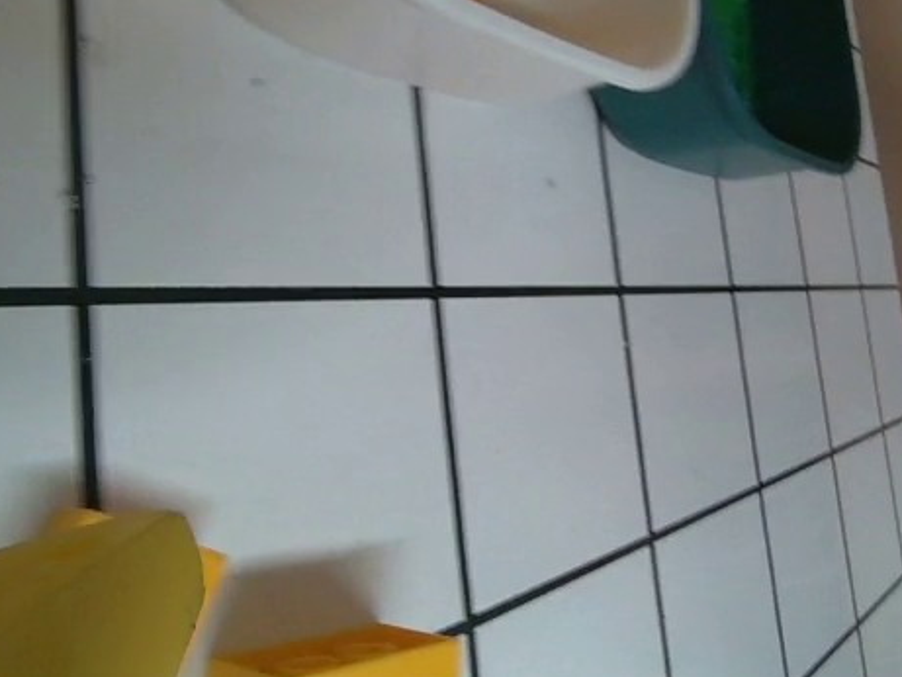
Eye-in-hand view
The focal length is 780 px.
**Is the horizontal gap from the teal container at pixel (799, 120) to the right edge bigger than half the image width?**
no

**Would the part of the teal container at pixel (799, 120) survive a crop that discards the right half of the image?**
no

